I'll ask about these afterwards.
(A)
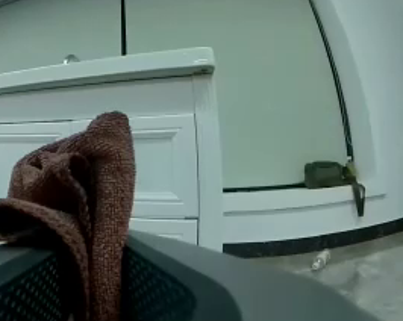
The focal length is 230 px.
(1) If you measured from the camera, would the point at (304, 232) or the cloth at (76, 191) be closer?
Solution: The cloth at (76, 191)
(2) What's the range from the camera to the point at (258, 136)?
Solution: 173.0 centimeters
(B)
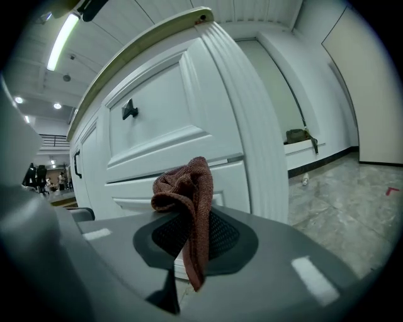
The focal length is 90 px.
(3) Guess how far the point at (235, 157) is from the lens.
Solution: 10.3 centimeters
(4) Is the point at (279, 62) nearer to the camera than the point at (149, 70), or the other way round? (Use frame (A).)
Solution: The point at (149, 70)
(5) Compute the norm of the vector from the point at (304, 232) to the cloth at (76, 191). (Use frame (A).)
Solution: 165.7 centimeters
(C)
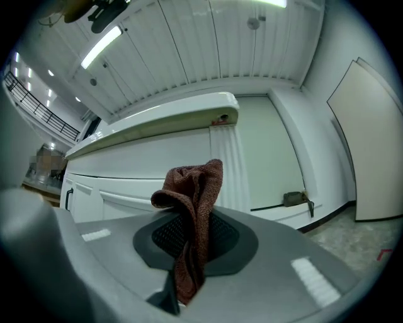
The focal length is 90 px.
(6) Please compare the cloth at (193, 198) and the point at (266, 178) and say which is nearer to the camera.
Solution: The cloth at (193, 198)
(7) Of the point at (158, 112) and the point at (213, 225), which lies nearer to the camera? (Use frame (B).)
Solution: The point at (213, 225)
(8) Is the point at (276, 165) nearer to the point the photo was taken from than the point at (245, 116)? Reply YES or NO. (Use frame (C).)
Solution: YES
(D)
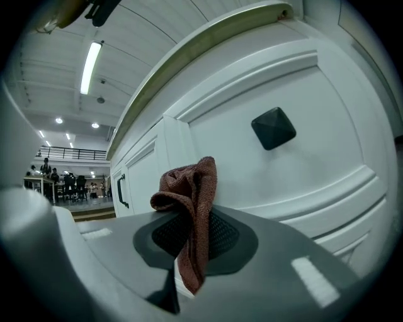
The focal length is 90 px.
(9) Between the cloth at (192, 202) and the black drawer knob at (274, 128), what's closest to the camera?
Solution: The black drawer knob
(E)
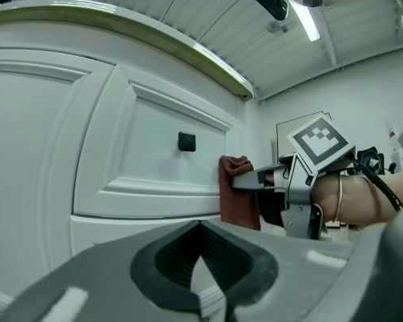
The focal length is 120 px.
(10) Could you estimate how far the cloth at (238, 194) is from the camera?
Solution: 21.2 centimeters
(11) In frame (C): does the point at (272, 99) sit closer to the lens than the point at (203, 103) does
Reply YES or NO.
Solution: NO
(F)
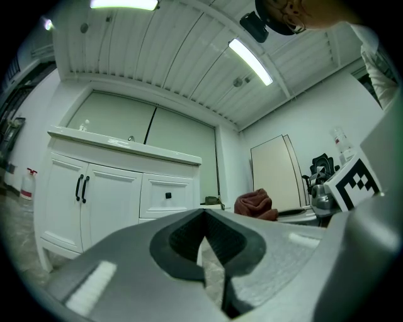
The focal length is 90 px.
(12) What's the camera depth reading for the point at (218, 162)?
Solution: 241.9 centimeters
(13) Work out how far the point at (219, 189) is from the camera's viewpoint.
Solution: 219.8 centimeters
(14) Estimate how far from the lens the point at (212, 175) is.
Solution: 221.5 centimeters
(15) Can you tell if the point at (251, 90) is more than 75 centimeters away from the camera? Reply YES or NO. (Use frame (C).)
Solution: YES
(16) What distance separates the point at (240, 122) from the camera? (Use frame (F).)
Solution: 299.1 centimeters
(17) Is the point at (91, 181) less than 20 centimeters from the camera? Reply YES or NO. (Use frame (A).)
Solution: YES
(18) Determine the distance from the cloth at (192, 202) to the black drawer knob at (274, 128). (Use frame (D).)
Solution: 10.0 centimeters
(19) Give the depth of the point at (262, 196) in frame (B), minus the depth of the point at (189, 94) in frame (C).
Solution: -181.4 centimeters
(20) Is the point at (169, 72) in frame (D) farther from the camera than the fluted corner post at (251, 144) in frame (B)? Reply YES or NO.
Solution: YES
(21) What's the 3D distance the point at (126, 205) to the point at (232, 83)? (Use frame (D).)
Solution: 44.3 centimeters
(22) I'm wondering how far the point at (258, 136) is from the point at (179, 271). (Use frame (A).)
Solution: 171.6 centimeters
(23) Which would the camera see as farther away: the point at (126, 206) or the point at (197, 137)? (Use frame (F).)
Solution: The point at (197, 137)
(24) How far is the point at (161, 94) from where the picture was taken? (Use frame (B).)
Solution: 12.7 centimeters
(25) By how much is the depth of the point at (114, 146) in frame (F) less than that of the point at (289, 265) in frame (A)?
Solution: 98.7 centimeters
